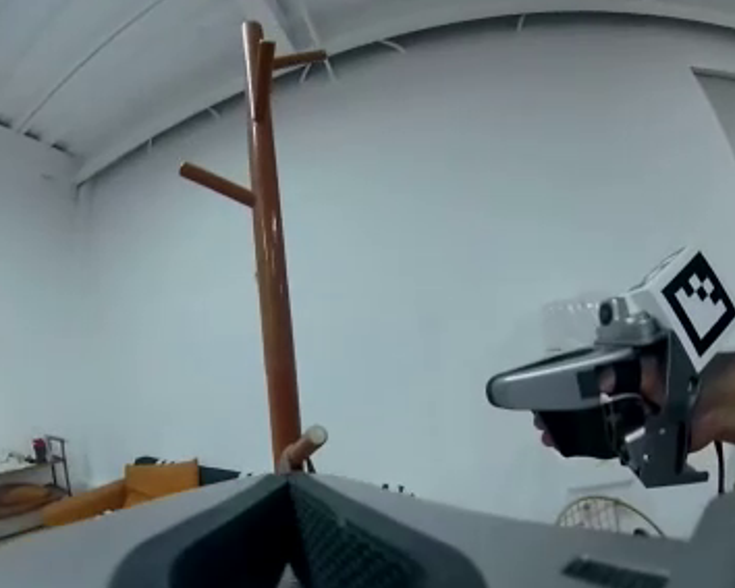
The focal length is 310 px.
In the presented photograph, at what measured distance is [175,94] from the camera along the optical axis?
151.4cm

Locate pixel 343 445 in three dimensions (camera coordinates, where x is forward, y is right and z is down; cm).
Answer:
(123.7, -8.0, 63.9)

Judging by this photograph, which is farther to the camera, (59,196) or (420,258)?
(59,196)

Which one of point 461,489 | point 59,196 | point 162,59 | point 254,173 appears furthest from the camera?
point 59,196

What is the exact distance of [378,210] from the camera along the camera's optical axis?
4.540 ft

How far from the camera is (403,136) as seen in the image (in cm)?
142.1

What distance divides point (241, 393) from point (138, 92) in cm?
193.3

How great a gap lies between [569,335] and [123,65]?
2447 millimetres

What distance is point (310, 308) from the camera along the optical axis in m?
1.36

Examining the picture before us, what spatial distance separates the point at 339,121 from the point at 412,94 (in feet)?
1.24

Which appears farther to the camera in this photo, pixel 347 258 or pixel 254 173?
pixel 347 258

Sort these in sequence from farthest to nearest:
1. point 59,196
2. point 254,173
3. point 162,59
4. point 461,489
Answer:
1. point 59,196
2. point 162,59
3. point 461,489
4. point 254,173

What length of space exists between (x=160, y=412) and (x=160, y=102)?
6.290 feet

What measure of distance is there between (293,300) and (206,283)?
52.0 cm

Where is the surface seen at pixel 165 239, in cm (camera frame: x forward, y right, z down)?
(158.7, -117.0, -35.0)

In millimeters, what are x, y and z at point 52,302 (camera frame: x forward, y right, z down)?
(1468, -2128, 3)

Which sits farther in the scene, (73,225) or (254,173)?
(73,225)

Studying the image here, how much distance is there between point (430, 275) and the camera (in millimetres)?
1300

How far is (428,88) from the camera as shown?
56.71 inches

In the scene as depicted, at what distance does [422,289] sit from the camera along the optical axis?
1.30 m

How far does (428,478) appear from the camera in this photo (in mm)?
1157

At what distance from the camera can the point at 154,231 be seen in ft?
5.31

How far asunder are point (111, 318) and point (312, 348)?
4.671 ft
